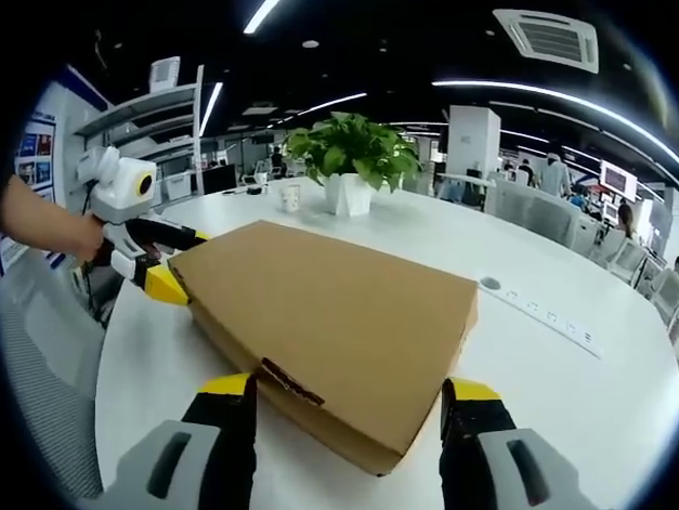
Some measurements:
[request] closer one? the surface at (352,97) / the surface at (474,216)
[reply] surface at (474,216)
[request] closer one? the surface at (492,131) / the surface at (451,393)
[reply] surface at (451,393)
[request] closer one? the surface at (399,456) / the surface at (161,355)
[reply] surface at (399,456)
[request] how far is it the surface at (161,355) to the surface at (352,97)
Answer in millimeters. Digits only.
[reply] 6005
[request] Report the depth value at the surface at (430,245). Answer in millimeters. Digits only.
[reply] 477
